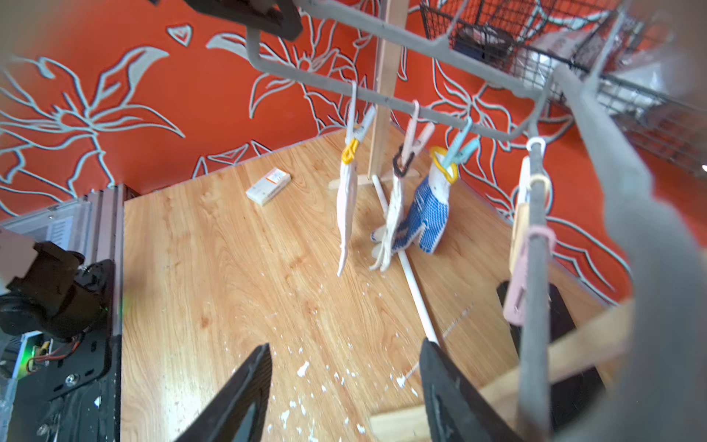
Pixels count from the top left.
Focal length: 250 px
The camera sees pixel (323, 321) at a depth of 0.401 m.
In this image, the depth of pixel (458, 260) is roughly 0.470 m.
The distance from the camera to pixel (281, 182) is 0.575 m.
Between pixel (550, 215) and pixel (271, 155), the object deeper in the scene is pixel (271, 155).
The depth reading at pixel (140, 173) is 0.602 m.
